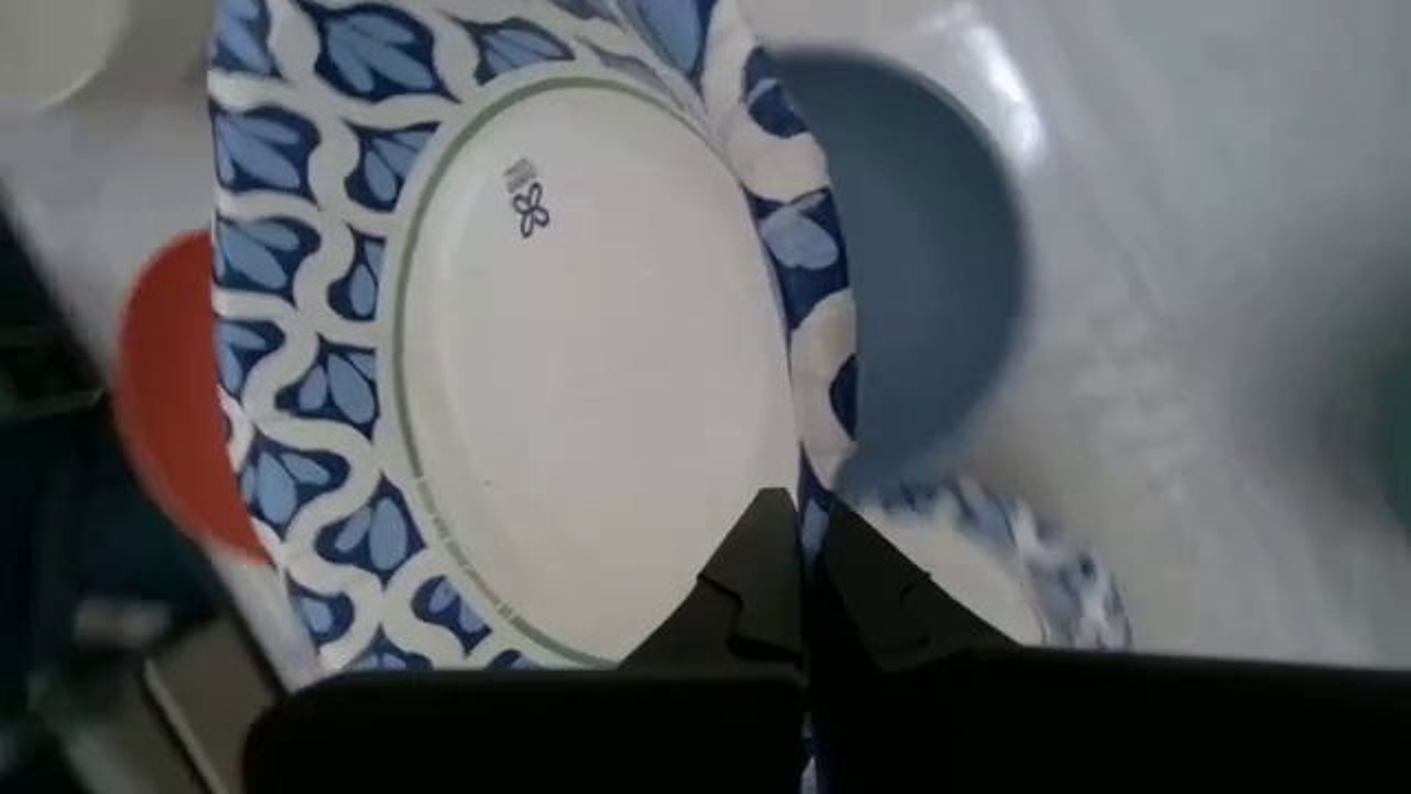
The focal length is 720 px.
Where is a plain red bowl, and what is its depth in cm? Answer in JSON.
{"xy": [164, 389], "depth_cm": 33.8}
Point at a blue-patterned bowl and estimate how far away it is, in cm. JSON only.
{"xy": [364, 89], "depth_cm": 14.8}
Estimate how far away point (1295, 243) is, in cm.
25.2
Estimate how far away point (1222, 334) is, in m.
0.261
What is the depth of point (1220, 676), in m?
0.035
